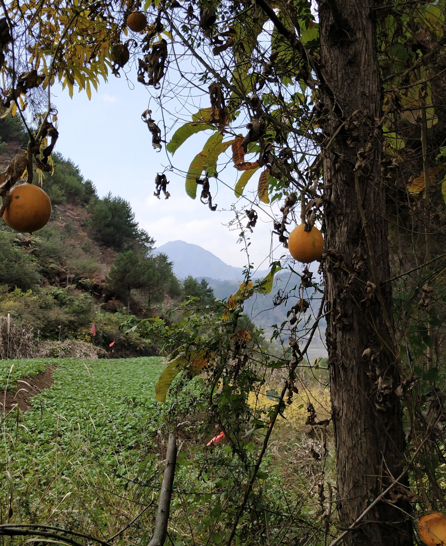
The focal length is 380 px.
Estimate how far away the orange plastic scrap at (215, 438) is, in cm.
179.8
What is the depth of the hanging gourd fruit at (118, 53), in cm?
152.6
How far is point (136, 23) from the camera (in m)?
1.56
